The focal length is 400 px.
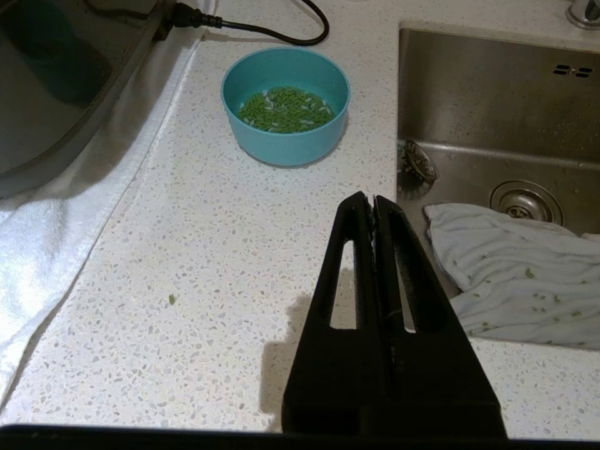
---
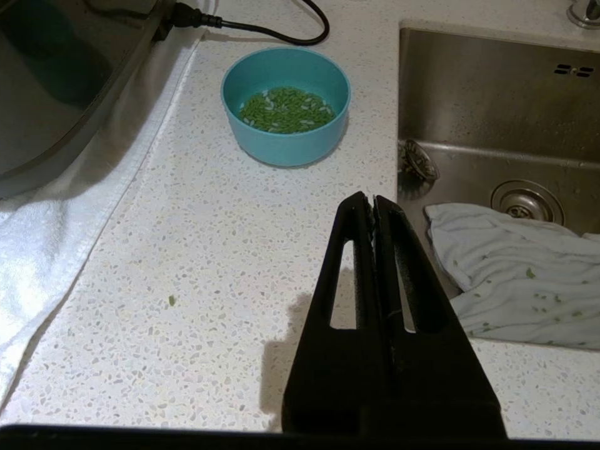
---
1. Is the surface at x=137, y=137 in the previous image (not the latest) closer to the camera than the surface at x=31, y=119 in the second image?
Nope.
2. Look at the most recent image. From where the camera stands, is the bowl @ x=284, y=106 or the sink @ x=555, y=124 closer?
The bowl.
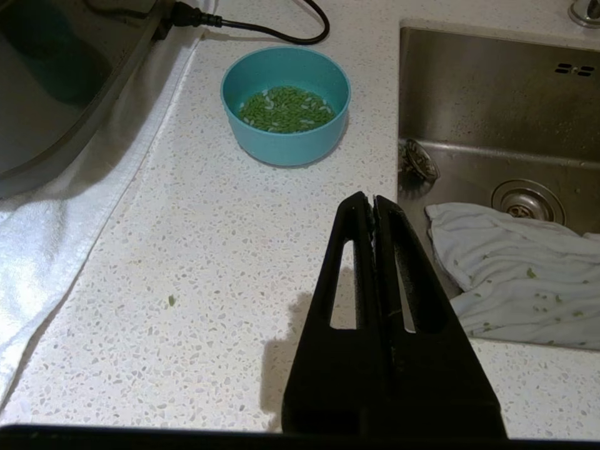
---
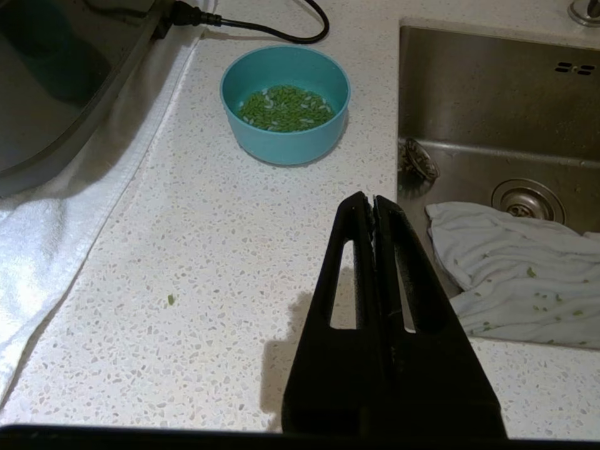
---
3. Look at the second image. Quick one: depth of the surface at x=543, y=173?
0.595 meters.
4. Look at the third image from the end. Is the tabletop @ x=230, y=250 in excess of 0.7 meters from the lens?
Nope.
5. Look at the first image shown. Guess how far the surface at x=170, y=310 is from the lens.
0.288 meters.
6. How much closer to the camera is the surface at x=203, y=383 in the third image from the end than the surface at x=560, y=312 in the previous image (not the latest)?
0.218 meters.
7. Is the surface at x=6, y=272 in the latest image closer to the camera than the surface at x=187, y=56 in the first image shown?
Yep.
